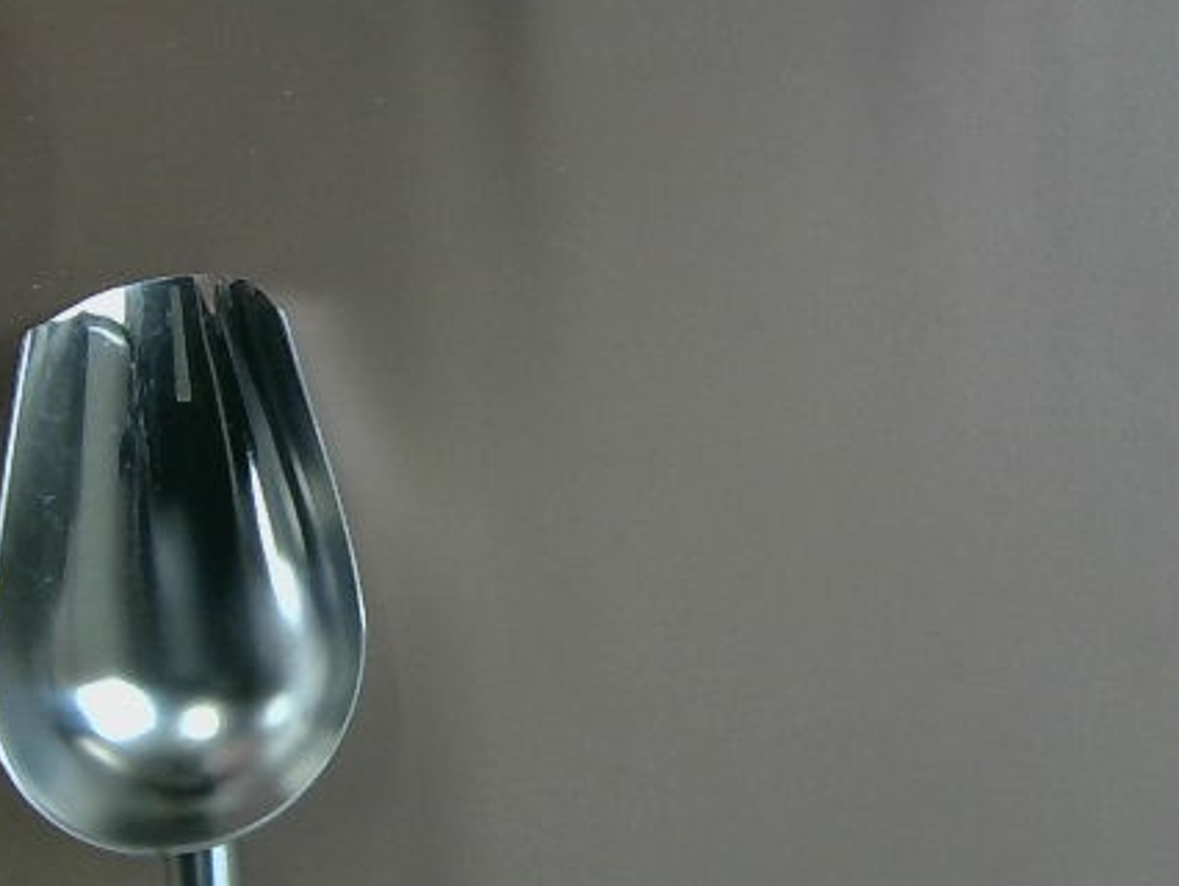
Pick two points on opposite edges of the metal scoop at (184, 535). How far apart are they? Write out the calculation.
Physical span ≈ 15.3 cm
Opposite edges: (150, 851), (212, 278)
Span in the image = √((212 − 150)² + (851 − 278)²) = 576 px
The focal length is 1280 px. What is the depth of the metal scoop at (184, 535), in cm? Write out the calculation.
Distance from the camera = focal length × physical span ÷ span in the image = 1280 × 15.3 ÷ 576 = 34.0 cm
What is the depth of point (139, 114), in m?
0.368
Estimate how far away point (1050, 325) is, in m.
0.385
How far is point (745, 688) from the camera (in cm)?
38.2
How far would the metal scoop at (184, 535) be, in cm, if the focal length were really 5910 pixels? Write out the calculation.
Distance from the camera = focal length × physical span ÷ span in the image = 5910 × 15.3 ÷ 576 = 157.0 cm
